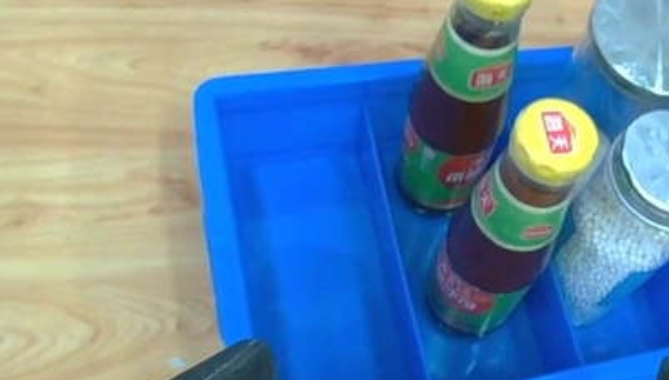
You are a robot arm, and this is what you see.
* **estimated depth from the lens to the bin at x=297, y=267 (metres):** 0.44
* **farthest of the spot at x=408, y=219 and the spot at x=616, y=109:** spot at x=408, y=219
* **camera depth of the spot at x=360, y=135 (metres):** 0.45
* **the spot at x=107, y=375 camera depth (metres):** 0.41
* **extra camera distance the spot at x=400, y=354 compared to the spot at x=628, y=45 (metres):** 0.09
